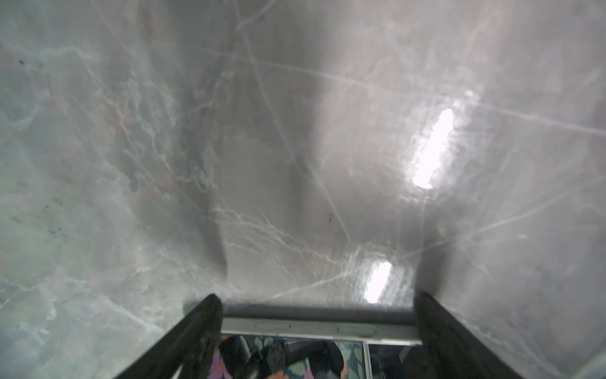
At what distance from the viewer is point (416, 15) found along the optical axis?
0.058m

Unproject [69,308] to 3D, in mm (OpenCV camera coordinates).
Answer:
(-159, 75, 137)

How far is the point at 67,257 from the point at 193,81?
0.129m

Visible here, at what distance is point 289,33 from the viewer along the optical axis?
2.55 inches

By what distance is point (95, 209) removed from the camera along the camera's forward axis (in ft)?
0.340

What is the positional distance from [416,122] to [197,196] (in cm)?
8.9

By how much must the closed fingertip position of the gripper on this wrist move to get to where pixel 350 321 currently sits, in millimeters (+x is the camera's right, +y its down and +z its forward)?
(17, 10, 5)

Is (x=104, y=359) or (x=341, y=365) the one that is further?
(x=104, y=359)

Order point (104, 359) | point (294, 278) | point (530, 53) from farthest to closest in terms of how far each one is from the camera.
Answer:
point (104, 359) → point (294, 278) → point (530, 53)

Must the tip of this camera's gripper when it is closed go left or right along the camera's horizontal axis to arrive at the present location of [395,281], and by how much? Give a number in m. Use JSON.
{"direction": "right", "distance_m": 0.034}

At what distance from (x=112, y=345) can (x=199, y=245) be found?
11.9 cm

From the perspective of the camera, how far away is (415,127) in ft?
0.221

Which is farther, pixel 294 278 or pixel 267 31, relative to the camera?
pixel 294 278

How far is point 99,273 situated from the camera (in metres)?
0.120

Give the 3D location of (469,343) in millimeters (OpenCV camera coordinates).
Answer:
(46, 45, 64)

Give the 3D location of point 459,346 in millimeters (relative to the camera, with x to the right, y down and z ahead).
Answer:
(43, 46, 64)

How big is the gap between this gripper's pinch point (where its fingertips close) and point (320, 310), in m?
0.009

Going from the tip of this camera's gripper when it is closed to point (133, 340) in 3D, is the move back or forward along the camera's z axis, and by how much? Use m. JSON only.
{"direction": "forward", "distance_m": 0.043}

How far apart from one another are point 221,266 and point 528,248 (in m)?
0.124

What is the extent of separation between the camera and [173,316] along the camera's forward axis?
4.78 inches

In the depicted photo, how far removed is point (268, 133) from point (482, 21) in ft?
0.224

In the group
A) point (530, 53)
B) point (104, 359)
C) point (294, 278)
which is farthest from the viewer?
point (104, 359)

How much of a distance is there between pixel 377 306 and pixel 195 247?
0.288ft

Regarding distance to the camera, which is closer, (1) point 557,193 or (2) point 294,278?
(1) point 557,193

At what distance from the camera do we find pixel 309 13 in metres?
0.062

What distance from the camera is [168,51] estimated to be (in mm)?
73

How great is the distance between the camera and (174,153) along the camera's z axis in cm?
8.6
